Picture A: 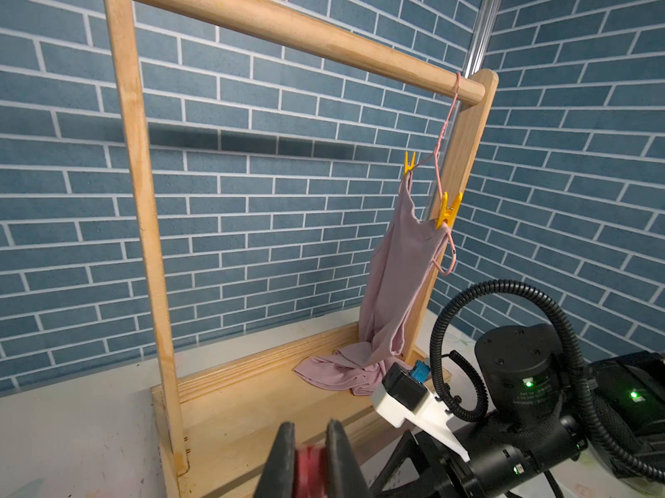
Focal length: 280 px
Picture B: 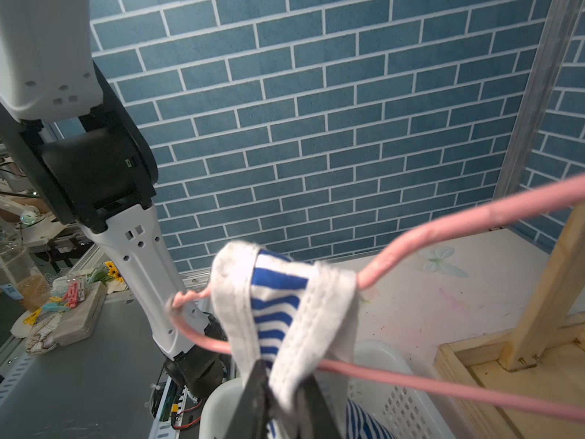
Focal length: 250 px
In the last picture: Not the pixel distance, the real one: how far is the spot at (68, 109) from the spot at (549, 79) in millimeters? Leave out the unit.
825
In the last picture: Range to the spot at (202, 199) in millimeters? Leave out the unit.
582
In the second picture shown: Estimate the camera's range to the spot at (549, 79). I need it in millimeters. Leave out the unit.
566
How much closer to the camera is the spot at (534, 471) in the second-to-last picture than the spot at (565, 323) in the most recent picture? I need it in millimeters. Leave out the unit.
163
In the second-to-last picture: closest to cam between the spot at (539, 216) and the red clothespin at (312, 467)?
red clothespin at (312, 467)
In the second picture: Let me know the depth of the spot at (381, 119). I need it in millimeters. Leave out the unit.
566
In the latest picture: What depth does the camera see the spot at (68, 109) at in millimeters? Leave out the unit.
177
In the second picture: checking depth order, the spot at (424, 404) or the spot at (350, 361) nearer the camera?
spot at (350, 361)
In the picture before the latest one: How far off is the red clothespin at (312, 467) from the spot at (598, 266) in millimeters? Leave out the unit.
855
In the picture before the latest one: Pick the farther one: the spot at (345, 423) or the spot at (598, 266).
spot at (598, 266)
